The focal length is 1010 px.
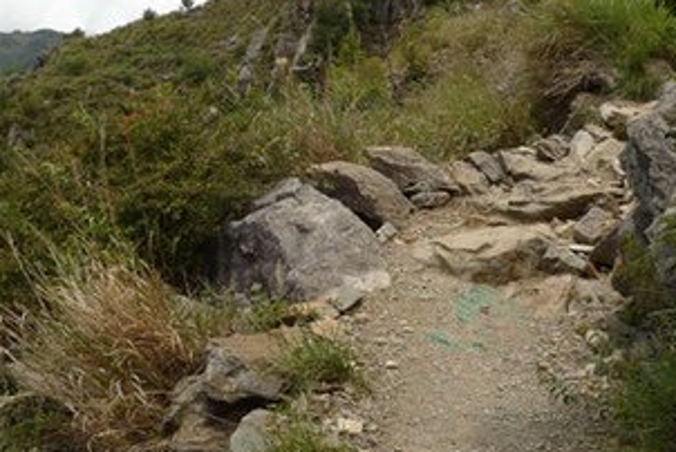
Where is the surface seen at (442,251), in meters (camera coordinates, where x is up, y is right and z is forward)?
(-0.18, 0.72, 7.08)

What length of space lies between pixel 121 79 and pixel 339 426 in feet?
199

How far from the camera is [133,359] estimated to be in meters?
5.64

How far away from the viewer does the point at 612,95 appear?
30.7 feet

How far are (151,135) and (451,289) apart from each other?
2.54 meters

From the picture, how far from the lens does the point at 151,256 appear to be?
22.5 ft

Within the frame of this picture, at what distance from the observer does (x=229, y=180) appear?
24.6 feet

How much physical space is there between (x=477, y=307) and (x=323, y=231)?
47.0 inches

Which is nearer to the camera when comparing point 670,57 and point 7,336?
point 7,336

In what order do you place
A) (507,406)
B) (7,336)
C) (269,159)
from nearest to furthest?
(507,406) < (7,336) < (269,159)

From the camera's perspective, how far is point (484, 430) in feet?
17.0

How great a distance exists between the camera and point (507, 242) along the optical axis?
706 cm

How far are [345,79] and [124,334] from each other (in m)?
6.17

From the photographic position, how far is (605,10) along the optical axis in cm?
962

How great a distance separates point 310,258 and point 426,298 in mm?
817

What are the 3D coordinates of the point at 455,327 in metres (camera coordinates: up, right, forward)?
(-0.62, 0.71, 6.22)

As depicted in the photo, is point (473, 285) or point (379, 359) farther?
point (473, 285)

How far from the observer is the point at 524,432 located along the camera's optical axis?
5.14 meters

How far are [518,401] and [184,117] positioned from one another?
357 centimetres

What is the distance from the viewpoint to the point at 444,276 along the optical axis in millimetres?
6879

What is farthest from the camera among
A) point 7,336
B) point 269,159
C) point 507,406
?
point 269,159

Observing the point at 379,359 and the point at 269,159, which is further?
the point at 269,159

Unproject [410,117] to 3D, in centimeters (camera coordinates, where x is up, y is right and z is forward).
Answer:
(104, 69, 965)
